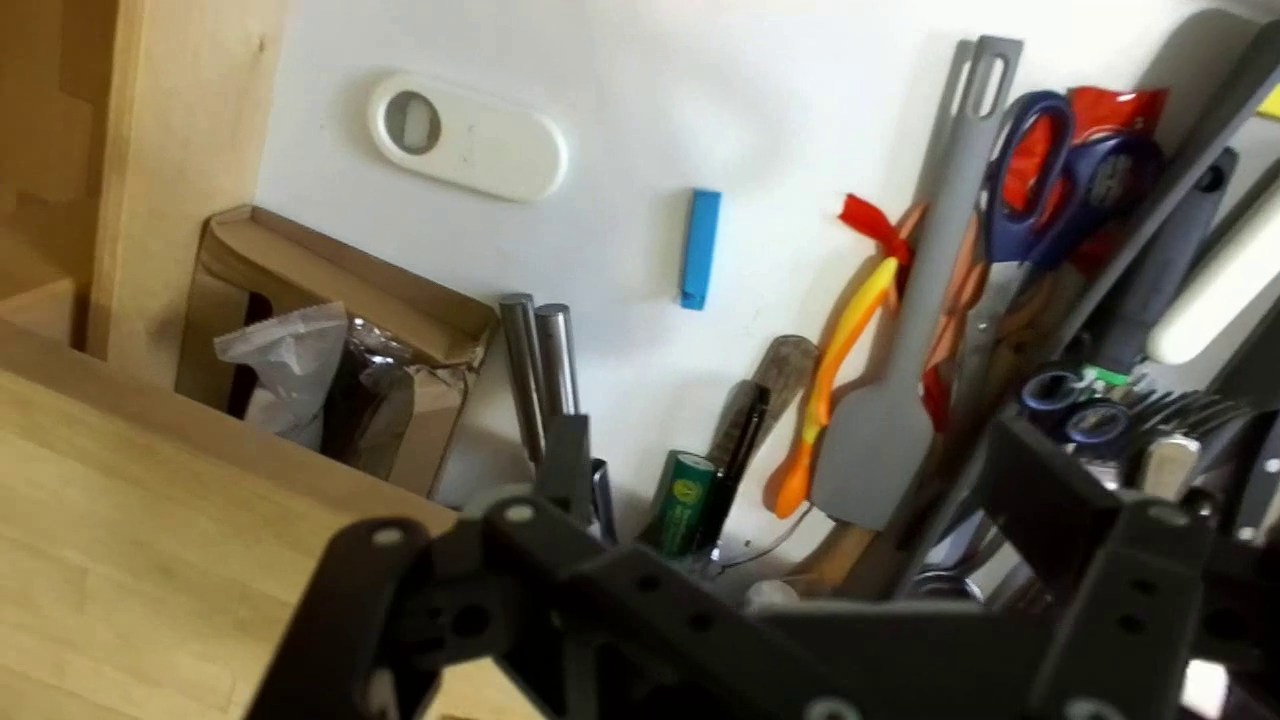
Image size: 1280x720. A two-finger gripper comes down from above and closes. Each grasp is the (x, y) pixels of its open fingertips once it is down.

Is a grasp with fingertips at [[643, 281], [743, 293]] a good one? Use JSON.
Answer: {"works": true}

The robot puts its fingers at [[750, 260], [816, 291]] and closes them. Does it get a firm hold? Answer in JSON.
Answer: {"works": false, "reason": "misses"}

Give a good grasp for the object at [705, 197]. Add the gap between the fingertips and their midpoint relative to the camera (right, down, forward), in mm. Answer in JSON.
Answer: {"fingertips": [[664, 241], [735, 253]], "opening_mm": 37, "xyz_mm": [29, -60, 382]}

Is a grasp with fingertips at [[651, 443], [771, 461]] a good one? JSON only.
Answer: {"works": true}

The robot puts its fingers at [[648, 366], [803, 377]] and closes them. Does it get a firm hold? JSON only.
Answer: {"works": false, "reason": "slips"}

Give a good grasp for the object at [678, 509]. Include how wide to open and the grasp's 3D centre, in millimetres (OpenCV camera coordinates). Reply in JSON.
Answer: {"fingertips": [[661, 446], [761, 460]], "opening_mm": 58, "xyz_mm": [38, 52, 423]}

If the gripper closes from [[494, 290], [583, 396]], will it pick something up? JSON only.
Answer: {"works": true}

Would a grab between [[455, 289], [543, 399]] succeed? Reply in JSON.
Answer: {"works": false, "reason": "finger_hits_object"}

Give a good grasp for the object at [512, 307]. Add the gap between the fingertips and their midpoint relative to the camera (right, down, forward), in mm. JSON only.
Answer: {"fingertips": [[489, 291], [575, 402]], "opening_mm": 79, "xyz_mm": [-63, -8, 412]}

